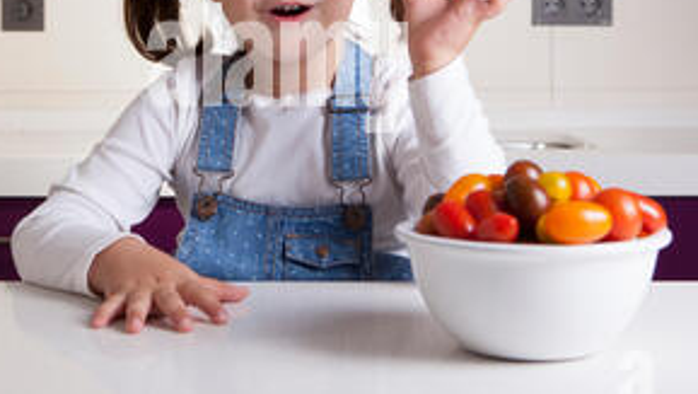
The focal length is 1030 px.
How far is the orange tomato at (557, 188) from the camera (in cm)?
65.7
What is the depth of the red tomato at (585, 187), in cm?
67.4
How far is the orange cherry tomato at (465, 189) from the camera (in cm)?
70.8
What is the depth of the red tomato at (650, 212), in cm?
65.4
